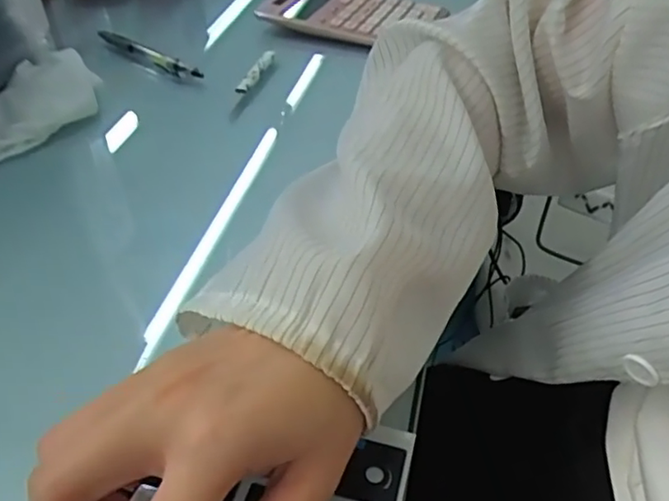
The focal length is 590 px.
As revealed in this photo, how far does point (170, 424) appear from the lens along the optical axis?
192 mm

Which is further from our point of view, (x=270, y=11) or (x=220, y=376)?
(x=270, y=11)

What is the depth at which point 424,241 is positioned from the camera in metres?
0.25

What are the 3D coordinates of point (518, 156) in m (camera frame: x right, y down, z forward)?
(0.103, -0.053, 0.328)

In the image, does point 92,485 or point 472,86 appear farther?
point 472,86

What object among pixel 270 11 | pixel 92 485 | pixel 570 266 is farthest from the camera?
pixel 570 266

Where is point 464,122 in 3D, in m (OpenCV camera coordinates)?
(0.063, -0.062, 0.286)

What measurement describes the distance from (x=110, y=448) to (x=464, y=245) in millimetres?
169

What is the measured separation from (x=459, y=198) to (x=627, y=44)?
104 millimetres

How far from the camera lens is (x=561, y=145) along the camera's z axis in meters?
0.35

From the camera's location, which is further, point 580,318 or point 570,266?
point 570,266

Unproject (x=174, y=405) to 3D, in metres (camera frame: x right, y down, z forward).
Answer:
(-0.053, 0.052, 0.195)

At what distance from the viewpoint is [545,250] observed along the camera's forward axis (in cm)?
88.1

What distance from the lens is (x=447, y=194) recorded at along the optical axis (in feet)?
0.88

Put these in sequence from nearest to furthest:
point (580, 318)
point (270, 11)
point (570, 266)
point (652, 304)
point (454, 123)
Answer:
point (652, 304) → point (454, 123) → point (580, 318) → point (270, 11) → point (570, 266)

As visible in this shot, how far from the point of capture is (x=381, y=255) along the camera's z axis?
0.754ft

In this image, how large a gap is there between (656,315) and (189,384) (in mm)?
199

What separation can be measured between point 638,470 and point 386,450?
0.493 ft

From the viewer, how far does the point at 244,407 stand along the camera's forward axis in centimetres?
19.4

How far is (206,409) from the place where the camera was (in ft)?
0.63

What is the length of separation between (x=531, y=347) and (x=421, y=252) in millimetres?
176

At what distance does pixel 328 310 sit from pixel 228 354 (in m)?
0.04

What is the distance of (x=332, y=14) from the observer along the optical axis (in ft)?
1.91
